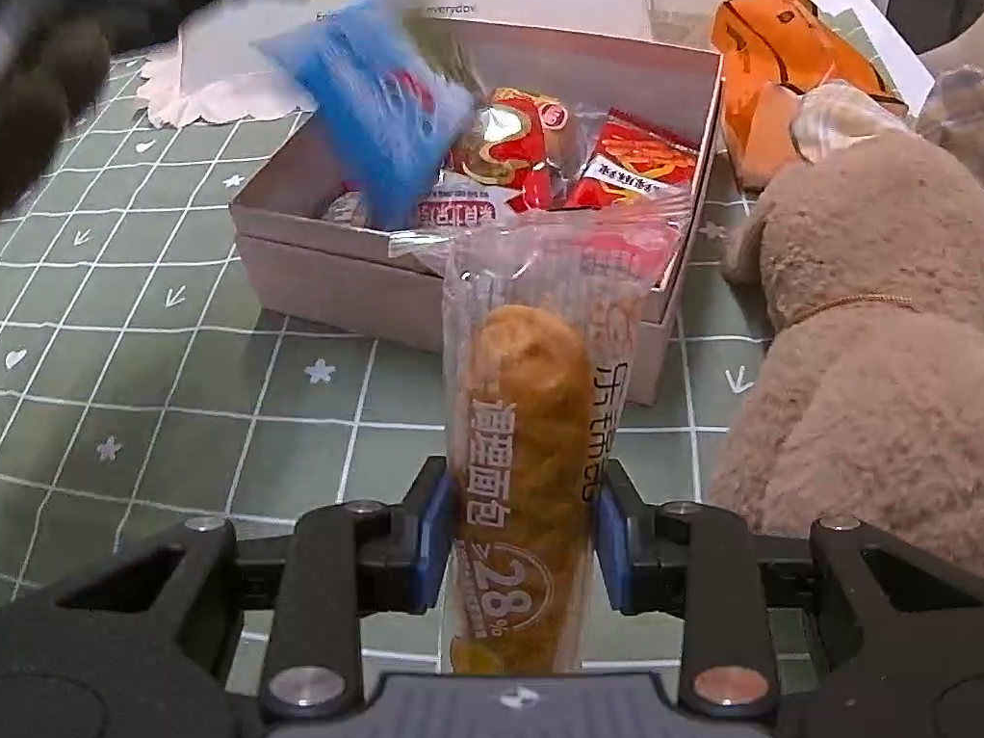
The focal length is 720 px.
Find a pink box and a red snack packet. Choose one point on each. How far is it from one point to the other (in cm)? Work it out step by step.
Pink box: at (315, 270), depth ≈ 31.8 cm
Red snack packet: at (635, 161), depth ≈ 38.7 cm
Offset across the image ≈ 17.0 cm
Depth offset = 38.7 - 31.8 = 6.9 cm
Distance = sqrt(offset across the image^2 + depth offset^2) = sqrt(17.0^2 + 6.9^2) = 18.3 cm
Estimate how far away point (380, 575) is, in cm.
8.9
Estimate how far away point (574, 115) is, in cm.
40.5
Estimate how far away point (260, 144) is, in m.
0.47
